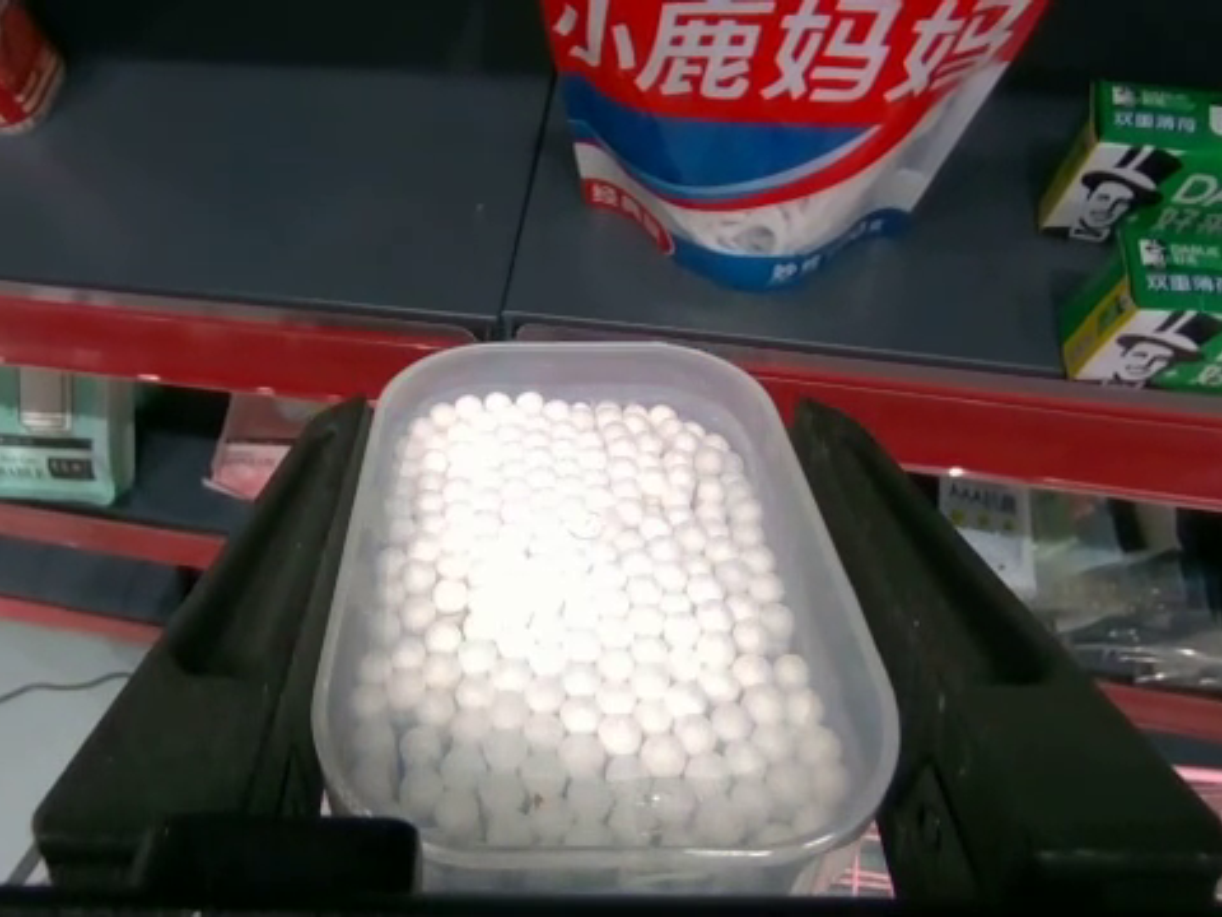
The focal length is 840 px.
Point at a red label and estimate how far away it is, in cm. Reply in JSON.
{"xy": [805, 62], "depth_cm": 23.5}
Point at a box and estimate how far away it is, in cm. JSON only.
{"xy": [1195, 319], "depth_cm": 23.8}
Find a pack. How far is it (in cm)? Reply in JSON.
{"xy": [772, 113], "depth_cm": 24.9}
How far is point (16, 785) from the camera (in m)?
1.201
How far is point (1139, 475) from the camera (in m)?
0.286
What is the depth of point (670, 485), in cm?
12.1
